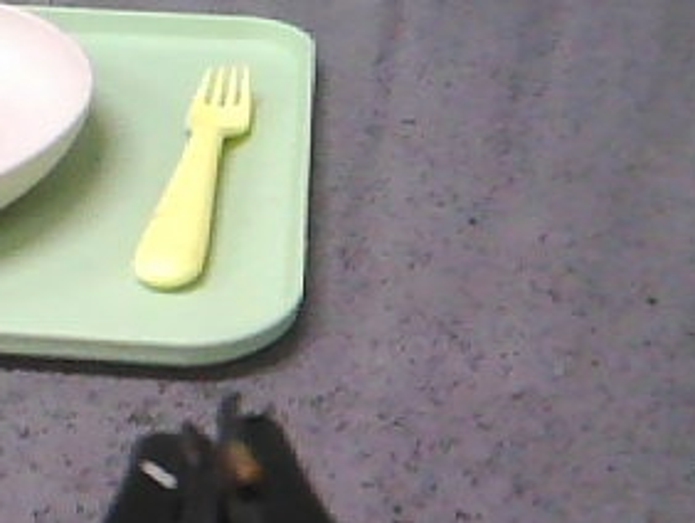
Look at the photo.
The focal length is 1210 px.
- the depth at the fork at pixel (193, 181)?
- 42.3 centimetres
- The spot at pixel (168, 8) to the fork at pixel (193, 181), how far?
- 20.9 centimetres
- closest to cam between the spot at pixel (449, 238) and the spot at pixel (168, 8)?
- the spot at pixel (449, 238)
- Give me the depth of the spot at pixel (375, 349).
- 36.2 centimetres
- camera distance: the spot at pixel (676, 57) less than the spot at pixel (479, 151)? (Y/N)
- N
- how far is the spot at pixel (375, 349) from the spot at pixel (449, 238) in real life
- 7.3 centimetres
